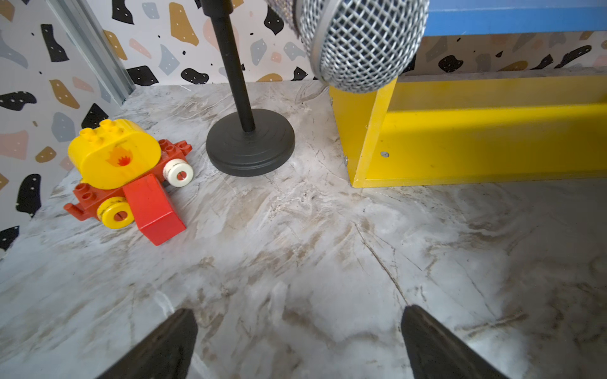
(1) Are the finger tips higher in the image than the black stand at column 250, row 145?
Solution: no
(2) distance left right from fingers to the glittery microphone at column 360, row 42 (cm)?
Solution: right: 2.4 centimeters
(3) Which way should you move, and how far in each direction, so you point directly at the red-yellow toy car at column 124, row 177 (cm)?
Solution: left: 16.4 centimeters and up: 1.3 centimeters
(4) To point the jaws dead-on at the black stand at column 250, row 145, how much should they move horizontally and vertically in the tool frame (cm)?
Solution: left: 5.9 centimeters and up: 2.6 centimeters
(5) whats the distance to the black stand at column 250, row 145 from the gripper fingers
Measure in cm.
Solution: approx. 20.0 centimeters
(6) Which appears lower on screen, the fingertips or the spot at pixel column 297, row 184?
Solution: the fingertips
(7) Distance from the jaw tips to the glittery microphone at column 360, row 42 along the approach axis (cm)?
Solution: approx. 3.7 centimeters
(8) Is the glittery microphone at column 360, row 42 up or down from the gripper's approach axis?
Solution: up
